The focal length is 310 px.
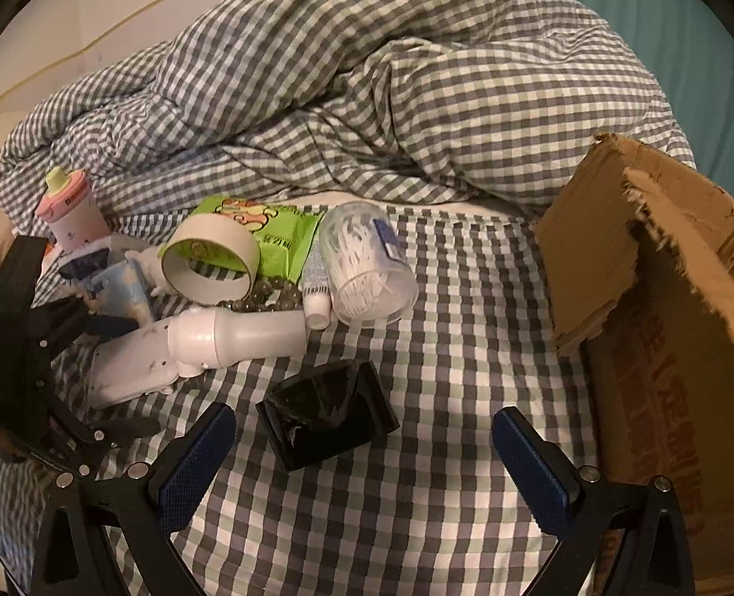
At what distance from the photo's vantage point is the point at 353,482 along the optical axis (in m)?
0.16

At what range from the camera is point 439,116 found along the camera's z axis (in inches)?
9.96

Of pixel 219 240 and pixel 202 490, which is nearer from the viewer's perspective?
pixel 202 490

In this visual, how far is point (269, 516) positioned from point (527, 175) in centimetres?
34.9

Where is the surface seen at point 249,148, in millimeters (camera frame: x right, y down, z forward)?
(-141, -183, 323)

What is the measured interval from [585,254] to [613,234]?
27mm

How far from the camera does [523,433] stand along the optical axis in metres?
0.08

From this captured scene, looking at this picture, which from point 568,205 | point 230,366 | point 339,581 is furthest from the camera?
point 230,366

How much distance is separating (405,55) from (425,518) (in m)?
0.36

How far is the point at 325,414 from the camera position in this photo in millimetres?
153

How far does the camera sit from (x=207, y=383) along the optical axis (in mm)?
200

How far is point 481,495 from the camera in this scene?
145mm

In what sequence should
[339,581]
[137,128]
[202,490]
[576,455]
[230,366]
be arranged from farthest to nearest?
[137,128] → [230,366] → [576,455] → [339,581] → [202,490]

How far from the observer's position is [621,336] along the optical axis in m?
0.14

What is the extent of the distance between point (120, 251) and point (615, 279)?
0.41 metres

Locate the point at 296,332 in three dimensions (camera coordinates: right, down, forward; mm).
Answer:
(-47, 22, 200)

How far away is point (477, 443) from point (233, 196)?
371 millimetres

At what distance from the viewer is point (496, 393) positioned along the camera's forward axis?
18.6 cm

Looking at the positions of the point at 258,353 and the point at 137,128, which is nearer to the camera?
the point at 258,353

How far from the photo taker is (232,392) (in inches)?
7.71

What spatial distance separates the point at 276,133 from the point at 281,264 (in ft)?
0.60

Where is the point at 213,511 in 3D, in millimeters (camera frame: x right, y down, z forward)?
(-95, 130, 138)
